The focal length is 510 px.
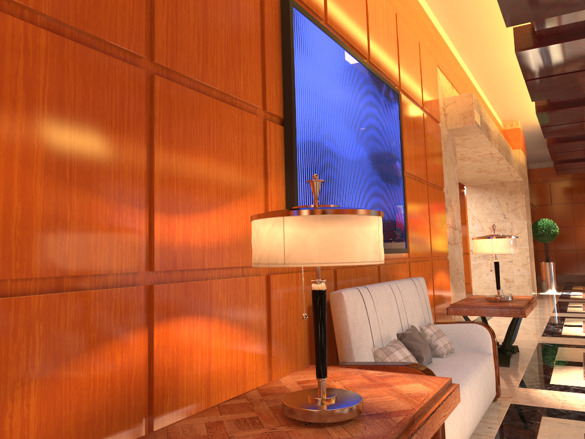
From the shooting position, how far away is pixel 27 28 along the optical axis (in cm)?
150

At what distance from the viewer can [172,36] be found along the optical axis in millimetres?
2052

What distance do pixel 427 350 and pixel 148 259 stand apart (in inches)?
83.9

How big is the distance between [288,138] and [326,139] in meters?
0.44

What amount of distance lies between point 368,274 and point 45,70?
271 cm

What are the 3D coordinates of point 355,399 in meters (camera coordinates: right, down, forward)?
(0.20, 0.66, 1.66)

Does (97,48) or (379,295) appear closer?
(97,48)

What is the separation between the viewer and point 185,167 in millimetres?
2058

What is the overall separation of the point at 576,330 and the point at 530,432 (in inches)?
183

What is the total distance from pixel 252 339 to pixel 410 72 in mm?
3665

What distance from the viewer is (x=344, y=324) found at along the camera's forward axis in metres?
2.72

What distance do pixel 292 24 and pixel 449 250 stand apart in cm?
421

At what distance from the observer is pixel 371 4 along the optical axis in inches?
167

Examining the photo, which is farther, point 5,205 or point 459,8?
point 459,8

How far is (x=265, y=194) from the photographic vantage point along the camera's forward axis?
260 cm

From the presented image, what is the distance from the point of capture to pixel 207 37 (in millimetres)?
2253

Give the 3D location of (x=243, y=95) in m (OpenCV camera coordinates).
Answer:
(-0.24, -0.51, 2.46)

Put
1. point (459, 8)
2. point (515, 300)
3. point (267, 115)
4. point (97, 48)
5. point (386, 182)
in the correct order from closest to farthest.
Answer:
point (97, 48), point (267, 115), point (386, 182), point (515, 300), point (459, 8)

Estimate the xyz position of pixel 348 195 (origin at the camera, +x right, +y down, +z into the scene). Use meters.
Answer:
(0.37, -0.03, 3.36)

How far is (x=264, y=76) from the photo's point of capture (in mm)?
2668

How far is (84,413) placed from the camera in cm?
156

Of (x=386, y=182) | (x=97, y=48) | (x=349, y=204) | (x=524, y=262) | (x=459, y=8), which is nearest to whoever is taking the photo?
(x=97, y=48)

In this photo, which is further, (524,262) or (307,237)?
(524,262)
